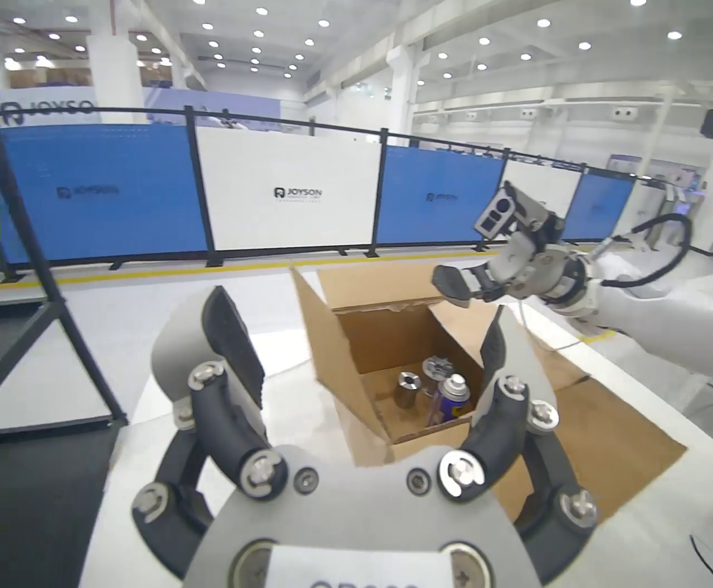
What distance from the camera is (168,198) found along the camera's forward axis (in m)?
1.96

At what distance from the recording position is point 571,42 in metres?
4.18

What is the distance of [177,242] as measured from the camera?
83.64 inches

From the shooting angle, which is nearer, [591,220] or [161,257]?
[161,257]

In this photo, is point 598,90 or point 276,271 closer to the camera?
point 276,271

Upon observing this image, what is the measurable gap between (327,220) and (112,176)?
1617mm

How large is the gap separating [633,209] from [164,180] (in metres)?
5.98

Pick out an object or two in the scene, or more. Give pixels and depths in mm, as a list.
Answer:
- open cardboard box (390, 334): 513 mm
- short metal cylinder (408, 387): 447 mm
- spray can (452, 398): 371 mm

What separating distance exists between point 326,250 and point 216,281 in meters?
1.03

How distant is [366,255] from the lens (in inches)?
109.02

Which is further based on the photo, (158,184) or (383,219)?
(383,219)

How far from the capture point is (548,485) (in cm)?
6.7

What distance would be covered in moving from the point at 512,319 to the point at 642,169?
6.71 m

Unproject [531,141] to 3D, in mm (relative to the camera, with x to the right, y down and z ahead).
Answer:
(3469, -3162, 5303)

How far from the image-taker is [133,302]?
171.1cm

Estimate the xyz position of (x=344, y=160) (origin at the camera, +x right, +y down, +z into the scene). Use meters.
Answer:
(-0.157, -1.163, 2.288)

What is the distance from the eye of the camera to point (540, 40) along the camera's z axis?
4.31 metres

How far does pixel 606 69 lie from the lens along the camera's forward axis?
13.548 ft
